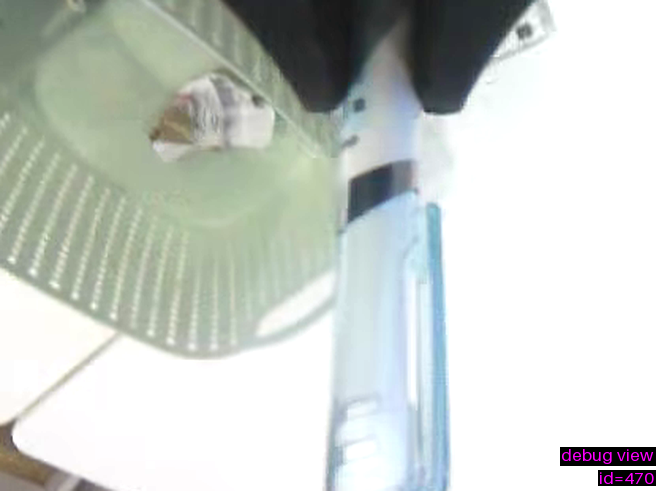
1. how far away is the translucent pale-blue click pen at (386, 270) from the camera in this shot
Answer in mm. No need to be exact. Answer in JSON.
{"answer_mm": 101}
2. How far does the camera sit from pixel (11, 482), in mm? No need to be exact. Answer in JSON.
{"answer_mm": 1769}
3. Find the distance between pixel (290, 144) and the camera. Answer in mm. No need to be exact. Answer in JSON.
{"answer_mm": 451}
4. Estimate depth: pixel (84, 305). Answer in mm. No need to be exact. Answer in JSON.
{"answer_mm": 411}
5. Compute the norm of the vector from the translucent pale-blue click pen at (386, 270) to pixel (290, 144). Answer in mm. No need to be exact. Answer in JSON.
{"answer_mm": 357}
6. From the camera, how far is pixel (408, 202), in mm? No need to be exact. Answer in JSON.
{"answer_mm": 104}
